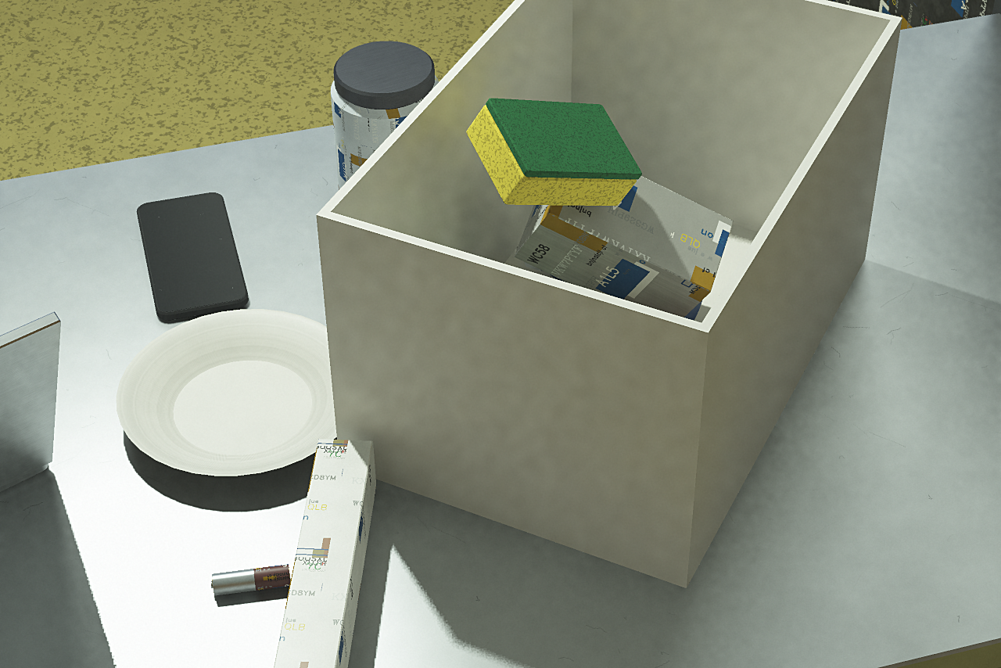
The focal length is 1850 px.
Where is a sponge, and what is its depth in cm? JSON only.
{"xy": [553, 152], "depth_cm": 121.2}
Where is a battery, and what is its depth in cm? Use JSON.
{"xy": [250, 580], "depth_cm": 119.7}
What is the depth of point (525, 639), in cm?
117.3
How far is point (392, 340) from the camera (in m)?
1.19
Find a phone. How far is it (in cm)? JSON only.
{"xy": [191, 256], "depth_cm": 145.8}
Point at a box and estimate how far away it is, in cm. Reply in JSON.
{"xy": [631, 247], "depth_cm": 127.7}
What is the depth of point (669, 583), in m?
1.21
